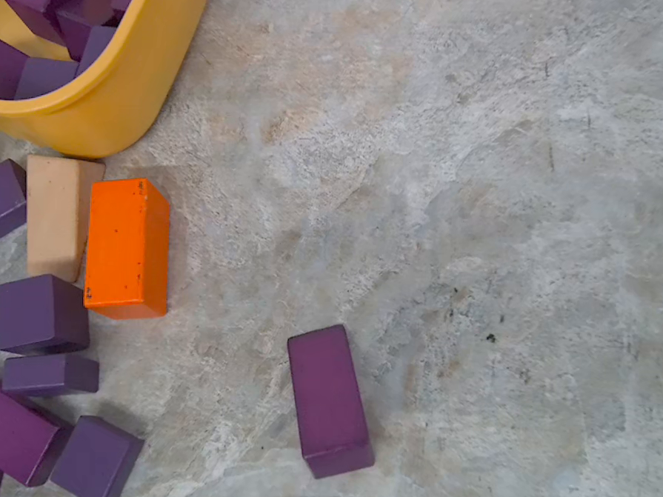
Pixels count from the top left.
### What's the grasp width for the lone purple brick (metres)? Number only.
0.032

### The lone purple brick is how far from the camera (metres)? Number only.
0.240

